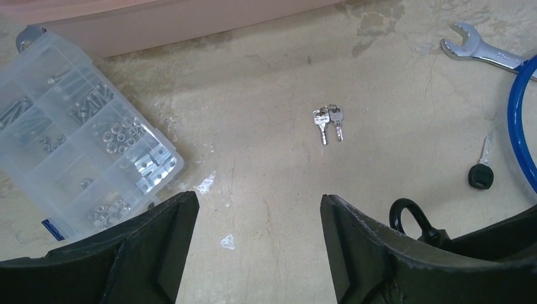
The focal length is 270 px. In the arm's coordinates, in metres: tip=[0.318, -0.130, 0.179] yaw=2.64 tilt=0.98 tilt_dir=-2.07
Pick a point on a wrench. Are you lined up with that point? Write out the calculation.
Wrench: at (476, 50)
Going straight down, the gripper lands at: (265, 194)
Error right in the picture ≈ 0.254 m
Error up in the picture ≈ 0.173 m
Picture right, in the arm's axes = (cos(yaw), sin(yaw)) = (cos(2.64), sin(2.64)) = (-0.877, 0.481)
Picture up, in the arm's axes = (-sin(yaw), cos(yaw)) = (-0.481, -0.877)
Move = error right · picture right + error up · picture up = 0.254 · (-0.877, 0.481) + 0.173 · (-0.481, -0.877) = (-0.306, -0.030) m
Target = tip + move = (0.318, -0.130) + (-0.306, -0.030) = (0.012, -0.160) m
Length of the move = √((-0.306)² + (-0.030)²) = 0.307 m
Lined up (within 0.02 m)? 0.307 ≥ 0.02, so no
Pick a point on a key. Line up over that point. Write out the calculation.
Key: at (321, 115)
Going straight down, the gripper lands at: (265, 194)
Error right in the picture ≈ 0.066 m
Error up in the picture ≈ 0.092 m
Picture right, in the arm's axes = (cos(yaw), sin(yaw)) = (cos(2.64), sin(2.64)) = (-0.877, 0.481)
Picture up, in the arm's axes = (-sin(yaw), cos(yaw)) = (-0.481, -0.877)
Move = error right · picture right + error up · picture up = 0.066 · (-0.877, 0.481) + 0.092 · (-0.481, -0.877) = (-0.102, -0.049) m
Target = tip + move = (0.318, -0.130) + (-0.102, -0.049) = (0.216, -0.179) m
Length of the move = √((-0.102)² + (-0.049)²) = 0.113 m
Lined up before the move (within 0.02 m)? 0.113 ≥ 0.02, so no
